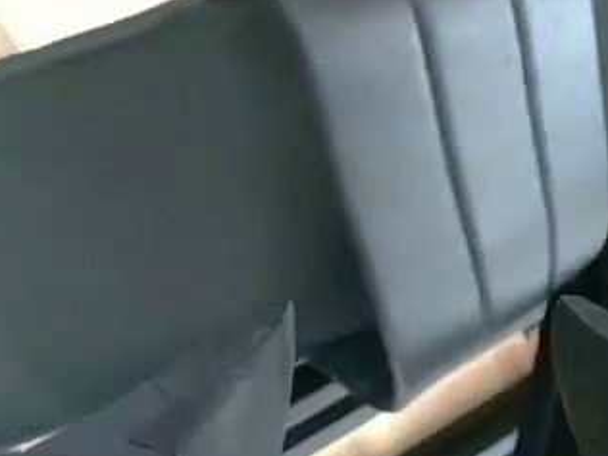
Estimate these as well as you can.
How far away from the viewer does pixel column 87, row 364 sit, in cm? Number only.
16.1
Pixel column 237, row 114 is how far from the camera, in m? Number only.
0.149
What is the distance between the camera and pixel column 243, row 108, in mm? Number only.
149
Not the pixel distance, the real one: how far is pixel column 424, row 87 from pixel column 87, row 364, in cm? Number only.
10.6
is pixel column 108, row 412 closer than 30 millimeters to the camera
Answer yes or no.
no
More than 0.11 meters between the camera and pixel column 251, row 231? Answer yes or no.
yes
